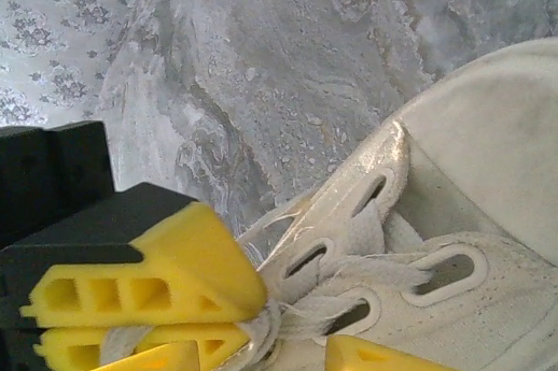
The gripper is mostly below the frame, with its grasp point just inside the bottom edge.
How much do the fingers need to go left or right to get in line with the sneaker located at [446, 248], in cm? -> 4.9 cm to the right to line up with the sneaker located at [446, 248].
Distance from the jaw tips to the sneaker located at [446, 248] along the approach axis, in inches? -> Approximately 1.0 in.
